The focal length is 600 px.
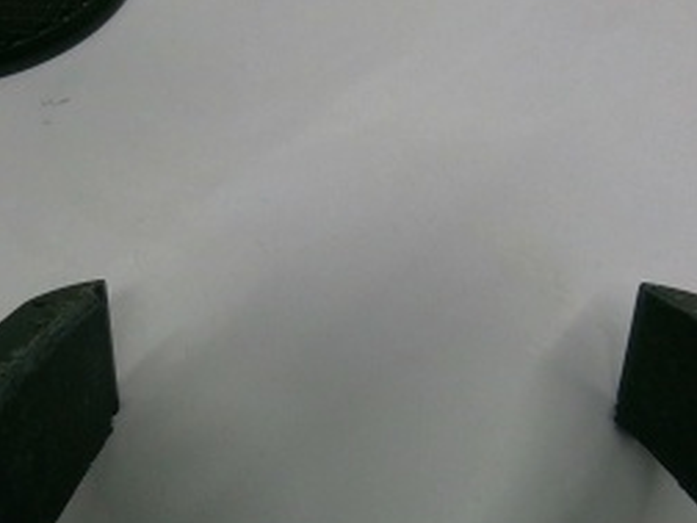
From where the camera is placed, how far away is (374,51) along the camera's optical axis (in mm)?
143

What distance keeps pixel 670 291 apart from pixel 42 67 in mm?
136

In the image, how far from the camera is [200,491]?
0.095 metres

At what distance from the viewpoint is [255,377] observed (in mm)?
104

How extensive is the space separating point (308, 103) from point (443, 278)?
0.167ft

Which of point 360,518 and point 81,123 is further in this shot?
point 81,123

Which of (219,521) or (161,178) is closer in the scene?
(219,521)

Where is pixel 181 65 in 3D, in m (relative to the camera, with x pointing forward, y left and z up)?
(0.139, 0.039, 0.046)

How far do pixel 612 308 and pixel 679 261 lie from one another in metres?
0.018

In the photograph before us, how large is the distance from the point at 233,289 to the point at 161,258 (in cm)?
1.6

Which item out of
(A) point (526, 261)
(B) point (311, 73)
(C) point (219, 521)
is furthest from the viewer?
(B) point (311, 73)

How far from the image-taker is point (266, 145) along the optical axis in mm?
129

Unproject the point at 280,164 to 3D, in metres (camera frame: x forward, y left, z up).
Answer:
(0.126, 0.014, 0.020)

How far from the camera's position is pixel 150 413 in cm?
10.0

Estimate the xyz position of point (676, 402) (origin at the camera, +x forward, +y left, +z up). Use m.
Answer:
(0.081, -0.043, -0.019)

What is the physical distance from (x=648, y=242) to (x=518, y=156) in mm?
31

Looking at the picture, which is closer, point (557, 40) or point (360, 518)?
point (360, 518)

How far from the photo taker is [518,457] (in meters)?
0.100

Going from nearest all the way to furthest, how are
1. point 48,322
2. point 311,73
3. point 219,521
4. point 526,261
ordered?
point 48,322
point 219,521
point 526,261
point 311,73

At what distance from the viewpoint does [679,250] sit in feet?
0.398

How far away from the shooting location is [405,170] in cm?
12.8

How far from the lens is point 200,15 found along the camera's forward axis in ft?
0.483
